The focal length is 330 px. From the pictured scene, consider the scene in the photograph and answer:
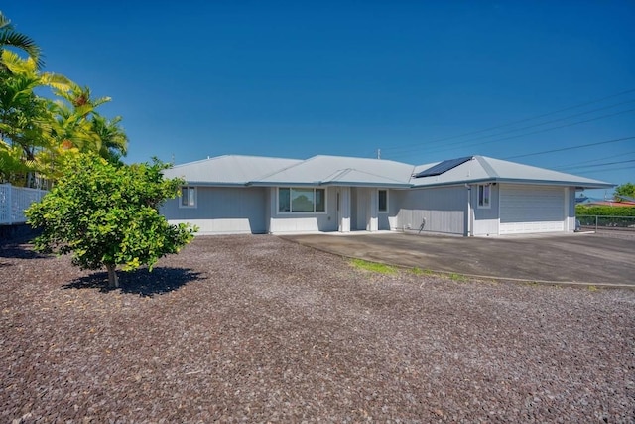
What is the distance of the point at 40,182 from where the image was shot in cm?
1989

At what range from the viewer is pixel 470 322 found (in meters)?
4.84

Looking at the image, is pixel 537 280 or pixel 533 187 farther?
pixel 533 187

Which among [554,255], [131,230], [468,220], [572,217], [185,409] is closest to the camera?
[185,409]

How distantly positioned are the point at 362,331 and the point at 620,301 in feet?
17.2

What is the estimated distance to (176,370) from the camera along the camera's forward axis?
130 inches

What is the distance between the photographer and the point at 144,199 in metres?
6.17

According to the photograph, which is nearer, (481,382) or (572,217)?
(481,382)

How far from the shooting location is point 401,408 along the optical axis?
2832 mm

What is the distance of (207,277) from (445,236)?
1215cm

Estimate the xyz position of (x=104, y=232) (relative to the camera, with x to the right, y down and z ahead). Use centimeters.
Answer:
(-342, 33, 530)

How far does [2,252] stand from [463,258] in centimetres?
1329

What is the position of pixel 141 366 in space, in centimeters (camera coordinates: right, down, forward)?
(-180, 158, 337)

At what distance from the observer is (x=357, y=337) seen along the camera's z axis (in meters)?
4.25

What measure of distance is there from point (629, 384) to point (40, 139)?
55.5 feet

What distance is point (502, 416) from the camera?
9.09ft

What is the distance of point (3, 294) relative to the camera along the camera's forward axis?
5.45 meters

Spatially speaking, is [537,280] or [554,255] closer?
[537,280]

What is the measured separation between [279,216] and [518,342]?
43.6 ft

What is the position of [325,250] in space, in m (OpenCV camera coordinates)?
(0.28, 1.30, 11.09)

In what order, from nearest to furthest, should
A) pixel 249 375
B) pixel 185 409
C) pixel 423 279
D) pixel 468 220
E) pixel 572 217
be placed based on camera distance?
pixel 185 409 → pixel 249 375 → pixel 423 279 → pixel 468 220 → pixel 572 217

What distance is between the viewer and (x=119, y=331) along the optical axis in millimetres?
4188

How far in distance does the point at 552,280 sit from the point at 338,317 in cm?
552
